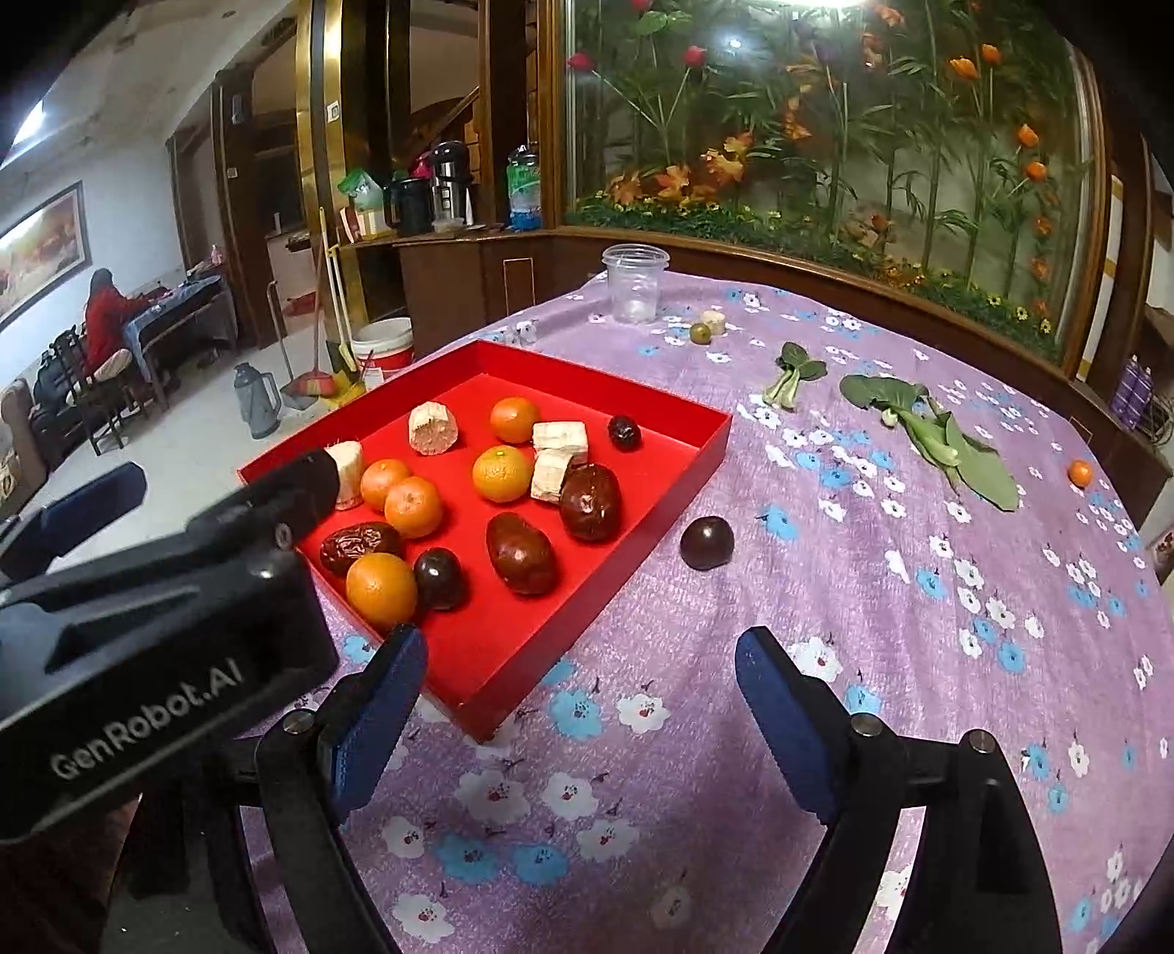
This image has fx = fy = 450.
Is the brown fruit at (519,548) small enough across to fit a 10 millimeters opening?
Answer:
no
Tell me: the small orange at (413,508) or the red tray, which is nearer the camera?
Answer:
red tray
Estimate the camera's range to the brown fruit at (519,548). (in millimetres) Just the number.
Answer:
197
